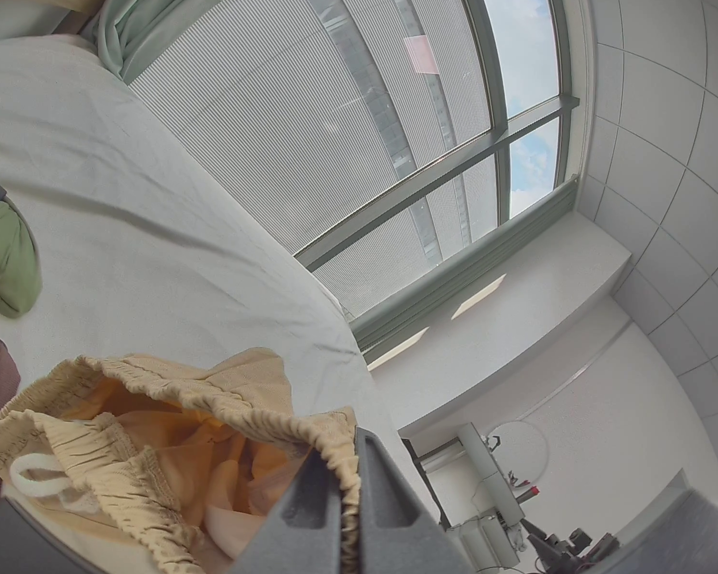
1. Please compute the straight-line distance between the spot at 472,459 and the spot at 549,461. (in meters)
0.86 metres
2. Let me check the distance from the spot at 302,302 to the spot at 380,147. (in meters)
0.98 metres
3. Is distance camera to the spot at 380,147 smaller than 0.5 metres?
no
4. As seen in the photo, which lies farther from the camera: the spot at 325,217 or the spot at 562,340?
the spot at 562,340
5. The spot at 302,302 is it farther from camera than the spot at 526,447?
no
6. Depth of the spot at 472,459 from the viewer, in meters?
1.82 metres
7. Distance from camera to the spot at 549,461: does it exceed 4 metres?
no
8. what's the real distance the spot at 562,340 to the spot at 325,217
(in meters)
2.70 metres
